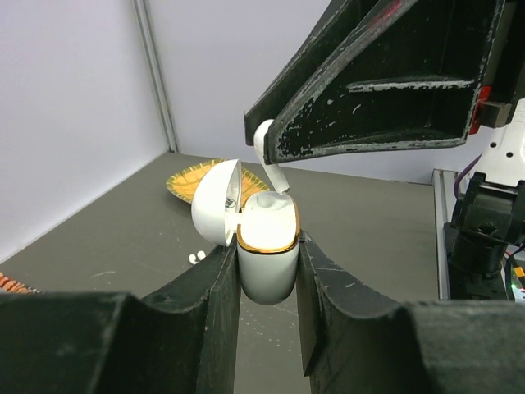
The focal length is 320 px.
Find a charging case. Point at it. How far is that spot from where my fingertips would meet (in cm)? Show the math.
Where the fingertips would meet: at (268, 238), depth ≈ 14.9 cm
Charging case: at (265, 225), depth ≈ 11.6 cm
Ahead = object depth − fingertip depth = 11.6 − 14.9 = -3.3 cm
Right of the fingertips ≈ -0.1 cm
Down from the fingertips ≈ -0.9 cm
Straight-line distance = √(ahead² + right² + down²) = √((-3.3)² + (-0.1)² + (-0.9)²) = 3.4 cm
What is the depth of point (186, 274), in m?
0.09
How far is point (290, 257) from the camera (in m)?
0.11
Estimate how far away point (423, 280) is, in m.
0.47
